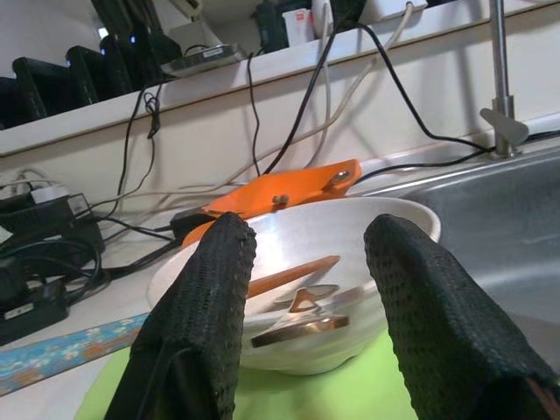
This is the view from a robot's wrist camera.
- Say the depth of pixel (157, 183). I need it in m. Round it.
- 0.62 m
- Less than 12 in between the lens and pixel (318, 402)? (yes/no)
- yes
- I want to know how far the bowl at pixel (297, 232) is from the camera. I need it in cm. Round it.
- 27 cm
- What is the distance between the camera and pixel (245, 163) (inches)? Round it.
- 23 in
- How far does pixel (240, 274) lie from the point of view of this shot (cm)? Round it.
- 8 cm
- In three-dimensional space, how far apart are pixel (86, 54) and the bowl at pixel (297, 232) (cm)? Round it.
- 58 cm
